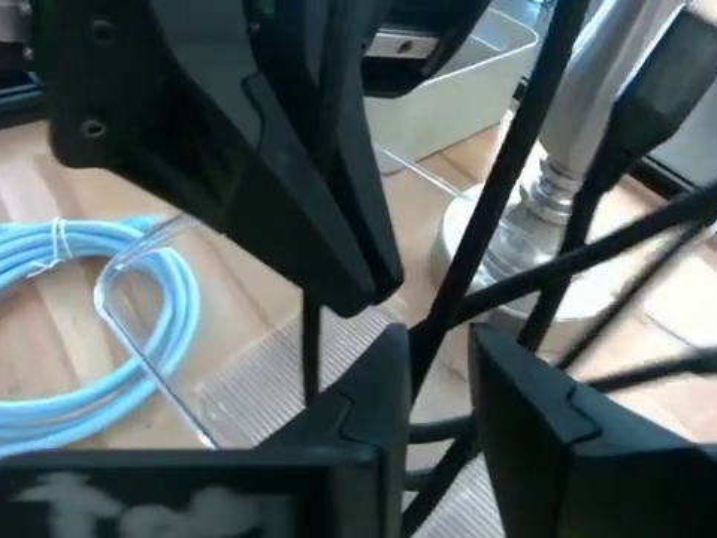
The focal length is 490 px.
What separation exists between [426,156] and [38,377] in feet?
1.035

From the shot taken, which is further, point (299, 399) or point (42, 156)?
point (42, 156)

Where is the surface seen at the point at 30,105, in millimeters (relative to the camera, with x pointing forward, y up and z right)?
(408, 130, -259)

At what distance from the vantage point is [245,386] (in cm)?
27.5

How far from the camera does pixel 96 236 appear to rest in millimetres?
310

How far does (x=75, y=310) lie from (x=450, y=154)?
1.003 ft

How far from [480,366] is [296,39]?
0.081 metres

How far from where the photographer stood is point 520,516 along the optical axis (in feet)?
0.244

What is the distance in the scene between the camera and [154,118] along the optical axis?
4.53 inches

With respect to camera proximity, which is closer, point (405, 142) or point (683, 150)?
point (405, 142)

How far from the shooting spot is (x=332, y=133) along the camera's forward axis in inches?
4.05

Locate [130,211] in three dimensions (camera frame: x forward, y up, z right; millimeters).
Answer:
(358, 41, -160)

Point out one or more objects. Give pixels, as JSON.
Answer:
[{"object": "clear container", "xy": [277, 375]}]

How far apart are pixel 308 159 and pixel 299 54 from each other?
0.027 m

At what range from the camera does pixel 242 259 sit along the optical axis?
33.4cm

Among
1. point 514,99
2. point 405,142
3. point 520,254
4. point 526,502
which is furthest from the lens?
point 514,99

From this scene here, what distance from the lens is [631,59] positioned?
0.202 m

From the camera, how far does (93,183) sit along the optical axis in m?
0.375
